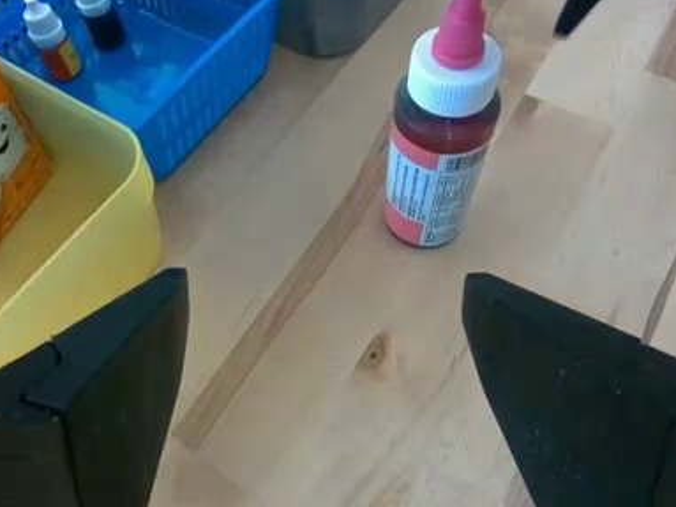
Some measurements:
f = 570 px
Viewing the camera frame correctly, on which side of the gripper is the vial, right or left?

Right.

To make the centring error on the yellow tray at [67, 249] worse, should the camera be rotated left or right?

Right.

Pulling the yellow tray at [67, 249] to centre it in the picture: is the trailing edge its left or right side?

Left.

